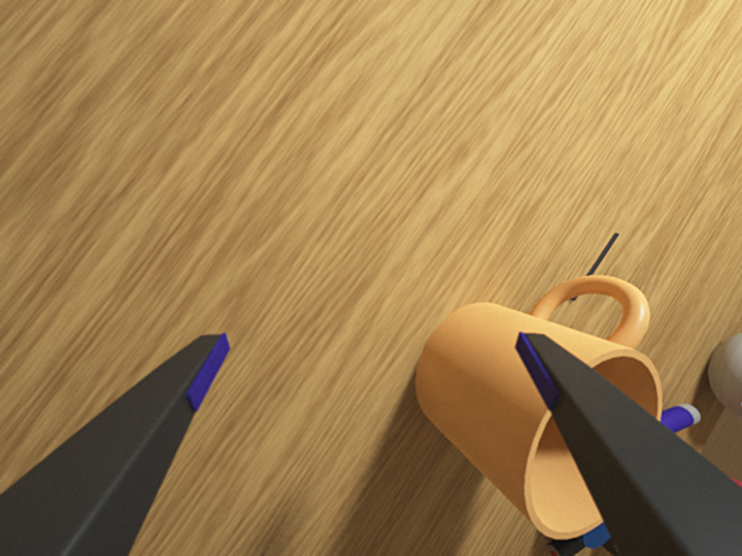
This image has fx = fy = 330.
**Question:** The mug @ [509, 408]: how do the jaws need to move on all three axes to get there? Report lengths in inches. Return JSON. Count right and down and forward as positive.
**Answer:** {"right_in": 2.1, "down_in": 1.5, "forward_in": 0.1}

**Question:** how far do my fingers have to go to hit the point at [264, 259], each way
Report lengths in inches. Return JSON. Use signs: + is right and down and forward.
**Answer:** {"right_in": -1.9, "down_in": -0.2, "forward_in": 1.9}

**Question:** Am I, at my fingertips, closer than 11 inches to the driver bit? Return JSON.
**Answer:** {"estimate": true}

**Question:** How far ahead of the fingertips is the point at [399, 297], measured along the gripper's pointing direction? Report lengths in inches. Return JSON.
**Answer:** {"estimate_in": 2.5}

